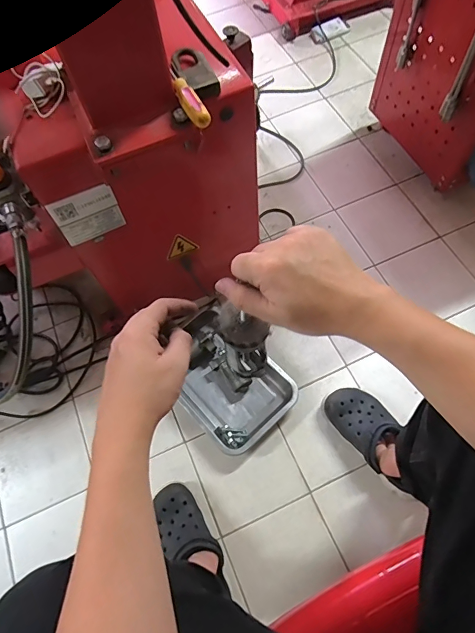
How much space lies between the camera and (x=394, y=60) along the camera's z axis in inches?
41.96

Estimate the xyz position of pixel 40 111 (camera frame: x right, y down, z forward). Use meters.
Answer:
(-0.285, -0.296, 0.592)

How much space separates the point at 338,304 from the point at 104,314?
0.835 m

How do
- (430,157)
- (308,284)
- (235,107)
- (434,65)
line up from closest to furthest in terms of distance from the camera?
1. (308,284)
2. (235,107)
3. (434,65)
4. (430,157)

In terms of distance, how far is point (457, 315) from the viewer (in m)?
1.011

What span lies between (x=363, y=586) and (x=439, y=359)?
1.012ft

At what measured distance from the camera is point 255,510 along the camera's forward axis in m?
0.842

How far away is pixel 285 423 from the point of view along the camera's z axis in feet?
2.981

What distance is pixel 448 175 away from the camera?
104.8cm

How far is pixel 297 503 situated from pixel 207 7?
1.922 m

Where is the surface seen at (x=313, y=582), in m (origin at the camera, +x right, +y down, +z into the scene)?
(0.145, 0.505, 0.780)

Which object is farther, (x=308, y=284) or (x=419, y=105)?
(x=419, y=105)

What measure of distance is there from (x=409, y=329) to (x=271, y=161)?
1078 millimetres

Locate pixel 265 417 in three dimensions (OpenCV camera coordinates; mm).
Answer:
(62, 227, 921)

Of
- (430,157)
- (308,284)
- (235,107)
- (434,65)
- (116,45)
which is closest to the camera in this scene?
(308,284)

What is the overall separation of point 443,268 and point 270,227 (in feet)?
1.545

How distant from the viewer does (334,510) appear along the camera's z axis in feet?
2.733

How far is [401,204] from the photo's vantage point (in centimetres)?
115.9

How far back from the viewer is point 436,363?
11.35 inches

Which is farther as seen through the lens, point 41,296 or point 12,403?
point 41,296

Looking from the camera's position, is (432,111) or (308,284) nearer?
(308,284)

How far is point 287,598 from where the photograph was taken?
0.768 metres

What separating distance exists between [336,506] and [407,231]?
0.728 m
